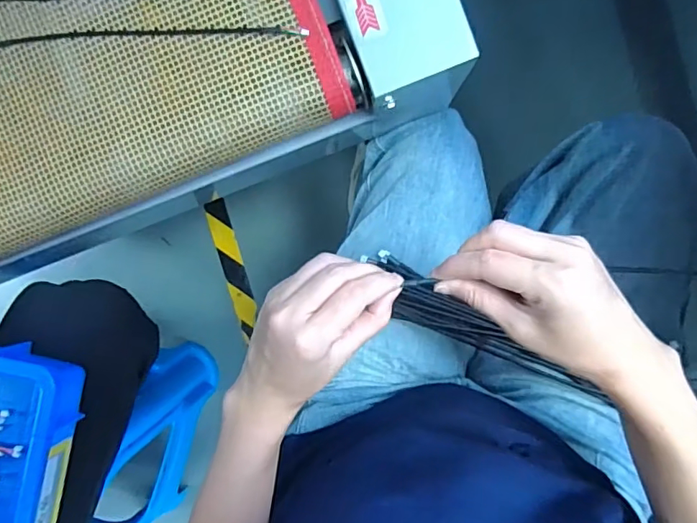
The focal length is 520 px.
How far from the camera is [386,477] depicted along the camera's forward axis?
0.318m

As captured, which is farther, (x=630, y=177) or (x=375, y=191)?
(x=375, y=191)

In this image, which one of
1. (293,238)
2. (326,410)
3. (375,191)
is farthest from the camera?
(293,238)

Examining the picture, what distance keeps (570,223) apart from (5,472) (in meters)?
0.575

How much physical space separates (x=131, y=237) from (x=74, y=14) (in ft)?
2.058

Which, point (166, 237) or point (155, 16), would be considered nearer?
point (155, 16)

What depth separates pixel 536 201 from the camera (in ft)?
1.671

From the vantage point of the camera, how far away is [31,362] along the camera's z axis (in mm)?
427

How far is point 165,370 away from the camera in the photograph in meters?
0.898

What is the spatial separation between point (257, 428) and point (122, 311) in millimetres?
335

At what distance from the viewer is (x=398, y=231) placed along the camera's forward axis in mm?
515

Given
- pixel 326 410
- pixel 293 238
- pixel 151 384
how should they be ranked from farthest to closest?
pixel 293 238
pixel 151 384
pixel 326 410

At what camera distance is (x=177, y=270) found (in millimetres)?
1073

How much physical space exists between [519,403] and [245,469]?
275 millimetres

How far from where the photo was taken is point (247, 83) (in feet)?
1.386

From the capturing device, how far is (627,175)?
453 mm

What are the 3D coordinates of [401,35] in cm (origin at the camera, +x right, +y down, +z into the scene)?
(4.0, -17.3, 39.1)

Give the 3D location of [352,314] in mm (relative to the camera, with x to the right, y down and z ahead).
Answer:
(2, 29, 289)

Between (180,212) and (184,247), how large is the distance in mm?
78

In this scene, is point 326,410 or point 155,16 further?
point 326,410

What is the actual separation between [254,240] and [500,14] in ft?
2.096

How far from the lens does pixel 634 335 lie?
285mm

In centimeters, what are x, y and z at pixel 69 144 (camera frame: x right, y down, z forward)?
(-24.4, -10.3, 43.8)
